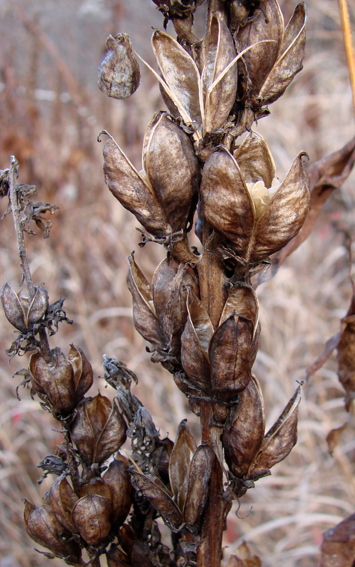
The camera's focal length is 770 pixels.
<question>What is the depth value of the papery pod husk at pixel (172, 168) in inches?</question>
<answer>5.2 in.</answer>
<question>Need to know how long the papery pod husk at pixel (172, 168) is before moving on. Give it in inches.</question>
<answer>0.8 in.</answer>
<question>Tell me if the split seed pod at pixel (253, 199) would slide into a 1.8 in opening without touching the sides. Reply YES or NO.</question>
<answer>YES.</answer>
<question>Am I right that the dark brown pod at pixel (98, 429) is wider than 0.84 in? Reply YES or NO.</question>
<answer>NO.</answer>
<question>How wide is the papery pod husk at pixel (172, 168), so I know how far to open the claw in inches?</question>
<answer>0.4 in.</answer>
